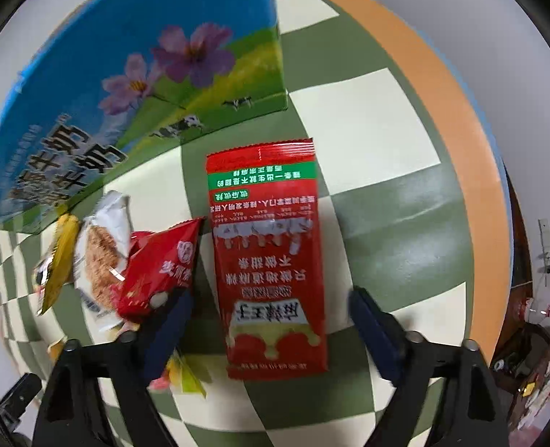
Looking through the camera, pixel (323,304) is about 104 mm away.
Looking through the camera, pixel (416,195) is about 104 mm away.
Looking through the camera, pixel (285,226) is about 107 mm away.
